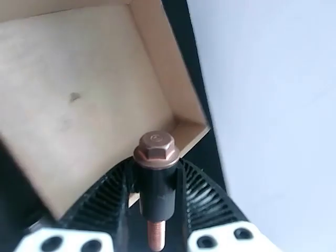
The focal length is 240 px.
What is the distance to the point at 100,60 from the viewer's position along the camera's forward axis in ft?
0.688

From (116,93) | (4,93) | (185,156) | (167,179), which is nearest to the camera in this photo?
(167,179)

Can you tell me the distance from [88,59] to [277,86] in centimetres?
19.7

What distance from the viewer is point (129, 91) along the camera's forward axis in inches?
9.04

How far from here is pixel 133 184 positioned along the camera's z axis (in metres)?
0.119

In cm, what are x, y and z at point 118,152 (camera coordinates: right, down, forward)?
(-5.1, 2.4, 21.9)

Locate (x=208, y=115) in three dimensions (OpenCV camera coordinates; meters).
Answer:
(0.047, -0.015, 0.320)

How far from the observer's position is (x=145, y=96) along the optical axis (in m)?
0.243

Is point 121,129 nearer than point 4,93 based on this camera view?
No

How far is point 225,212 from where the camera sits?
0.089 metres

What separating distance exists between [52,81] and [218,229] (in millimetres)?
163

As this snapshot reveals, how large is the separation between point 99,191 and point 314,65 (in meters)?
0.233

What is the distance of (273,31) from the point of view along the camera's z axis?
248 mm

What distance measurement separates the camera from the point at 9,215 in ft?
0.523

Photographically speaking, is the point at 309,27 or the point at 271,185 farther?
the point at 271,185

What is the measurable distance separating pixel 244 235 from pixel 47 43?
185 mm

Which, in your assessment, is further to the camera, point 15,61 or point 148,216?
point 15,61

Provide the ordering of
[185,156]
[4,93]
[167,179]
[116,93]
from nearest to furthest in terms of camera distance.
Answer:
1. [167,179]
2. [4,93]
3. [116,93]
4. [185,156]

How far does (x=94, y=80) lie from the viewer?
0.205 m

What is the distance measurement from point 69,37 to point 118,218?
161 mm

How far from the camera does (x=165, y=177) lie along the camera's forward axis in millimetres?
117

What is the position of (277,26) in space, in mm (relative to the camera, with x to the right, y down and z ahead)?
(107, -102, 244)
